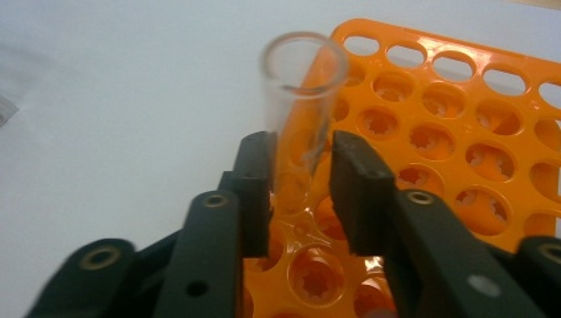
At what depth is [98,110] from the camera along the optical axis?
0.675 feet

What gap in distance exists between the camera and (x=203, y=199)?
0.07m

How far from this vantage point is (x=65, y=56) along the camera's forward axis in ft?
0.78

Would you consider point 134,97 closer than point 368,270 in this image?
No

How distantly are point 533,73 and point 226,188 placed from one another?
150 millimetres

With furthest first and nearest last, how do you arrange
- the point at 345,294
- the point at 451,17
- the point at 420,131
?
the point at 451,17 → the point at 420,131 → the point at 345,294

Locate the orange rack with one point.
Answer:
(462, 126)

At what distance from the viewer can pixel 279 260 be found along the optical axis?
10.1 cm

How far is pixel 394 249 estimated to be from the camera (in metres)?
0.07

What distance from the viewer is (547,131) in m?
0.12

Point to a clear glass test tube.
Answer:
(301, 113)

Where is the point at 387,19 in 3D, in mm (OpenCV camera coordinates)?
(85, -112, 229)

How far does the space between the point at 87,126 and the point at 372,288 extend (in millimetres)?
206

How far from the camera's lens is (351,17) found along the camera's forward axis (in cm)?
23.3

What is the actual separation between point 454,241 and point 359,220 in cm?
2.3

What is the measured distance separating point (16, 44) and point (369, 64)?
0.30 m

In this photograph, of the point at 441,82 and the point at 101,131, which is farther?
the point at 101,131

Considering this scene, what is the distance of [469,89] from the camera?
13.0cm

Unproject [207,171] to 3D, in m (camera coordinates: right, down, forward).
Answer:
(-0.044, 0.008, 0.175)
